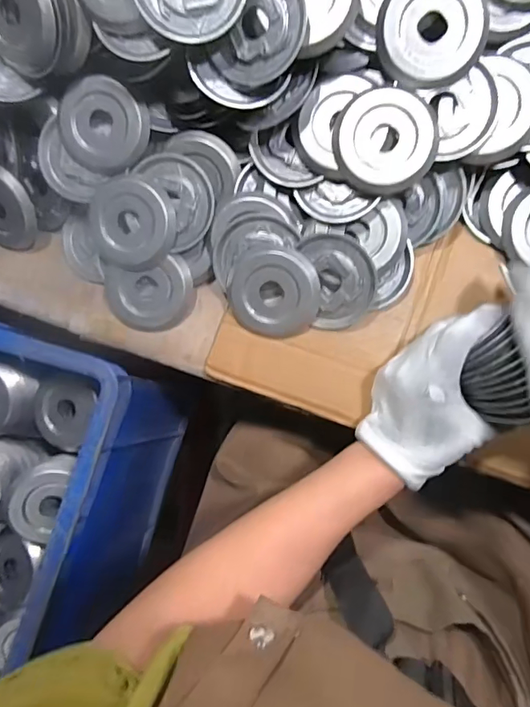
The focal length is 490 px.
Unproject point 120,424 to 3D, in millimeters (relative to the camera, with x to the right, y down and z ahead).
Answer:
(-135, 65, 477)

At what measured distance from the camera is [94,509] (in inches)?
19.26

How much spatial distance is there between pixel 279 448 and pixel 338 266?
232 mm

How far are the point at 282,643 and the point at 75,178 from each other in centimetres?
42.0

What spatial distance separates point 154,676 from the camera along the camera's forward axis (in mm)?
260

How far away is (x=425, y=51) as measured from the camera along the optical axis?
1.193ft

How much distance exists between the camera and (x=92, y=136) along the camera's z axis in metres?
0.450

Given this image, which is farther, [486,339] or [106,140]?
[106,140]

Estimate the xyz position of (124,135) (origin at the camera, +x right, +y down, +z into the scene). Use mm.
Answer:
(-126, -200, 443)

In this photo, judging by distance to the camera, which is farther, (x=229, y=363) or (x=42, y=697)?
(x=229, y=363)

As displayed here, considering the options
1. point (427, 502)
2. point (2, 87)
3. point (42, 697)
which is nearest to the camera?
point (42, 697)

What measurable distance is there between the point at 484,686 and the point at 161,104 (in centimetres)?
55.7

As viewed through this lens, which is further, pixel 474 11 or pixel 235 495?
pixel 235 495

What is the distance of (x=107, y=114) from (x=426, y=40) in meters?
0.285

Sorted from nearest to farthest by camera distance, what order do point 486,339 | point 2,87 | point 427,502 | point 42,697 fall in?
point 42,697 < point 486,339 < point 2,87 < point 427,502

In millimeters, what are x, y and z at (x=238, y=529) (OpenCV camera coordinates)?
(-18, 130, 376)

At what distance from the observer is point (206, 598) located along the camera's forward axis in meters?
0.342

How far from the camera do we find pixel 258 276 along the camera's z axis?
43.9 cm

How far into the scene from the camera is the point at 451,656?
14.76 inches

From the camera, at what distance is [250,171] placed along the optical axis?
439 mm

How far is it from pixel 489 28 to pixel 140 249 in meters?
0.349

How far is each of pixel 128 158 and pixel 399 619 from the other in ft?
1.481

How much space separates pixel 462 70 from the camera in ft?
1.193
